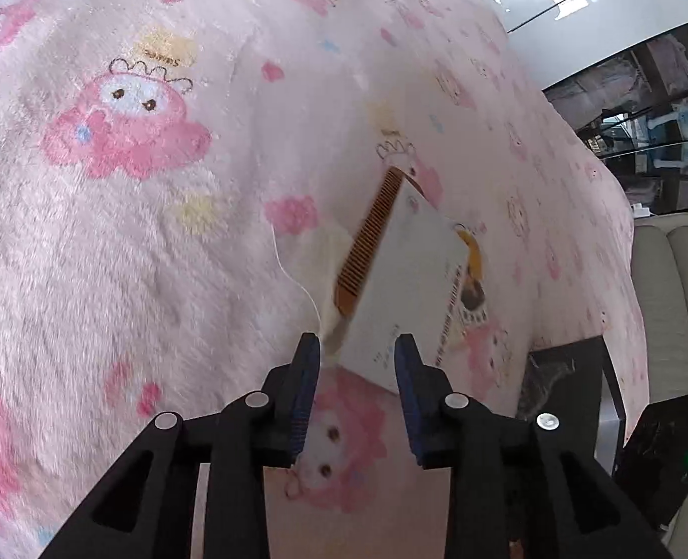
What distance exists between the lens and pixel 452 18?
1.379 feet

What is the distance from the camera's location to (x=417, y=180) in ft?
0.73

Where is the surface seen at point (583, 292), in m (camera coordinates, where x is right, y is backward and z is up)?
(0.500, -0.500, -0.034)

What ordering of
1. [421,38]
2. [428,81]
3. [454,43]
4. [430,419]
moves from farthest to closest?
1. [454,43]
2. [421,38]
3. [428,81]
4. [430,419]

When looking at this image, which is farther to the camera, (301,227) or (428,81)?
(428,81)

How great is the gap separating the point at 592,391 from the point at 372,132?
0.32 metres

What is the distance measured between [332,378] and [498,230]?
0.24 meters

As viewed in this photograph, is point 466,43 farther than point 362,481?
Yes

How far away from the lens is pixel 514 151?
38.6cm

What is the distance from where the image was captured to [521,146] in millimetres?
414

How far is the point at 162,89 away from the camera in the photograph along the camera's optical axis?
10.9 centimetres

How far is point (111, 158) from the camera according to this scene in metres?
0.09

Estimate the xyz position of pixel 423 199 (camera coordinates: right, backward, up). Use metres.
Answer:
(0.060, -0.221, 0.060)

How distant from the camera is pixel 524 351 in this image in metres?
0.29

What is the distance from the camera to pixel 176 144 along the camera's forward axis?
0.11 meters

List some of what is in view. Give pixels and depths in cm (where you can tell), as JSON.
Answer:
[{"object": "brown comb", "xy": [367, 244], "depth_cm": 17.8}, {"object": "grey sofa", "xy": [677, 289]}, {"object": "envelope", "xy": [402, 289], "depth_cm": 19.0}]

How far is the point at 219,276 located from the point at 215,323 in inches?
0.77

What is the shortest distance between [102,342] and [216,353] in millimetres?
48
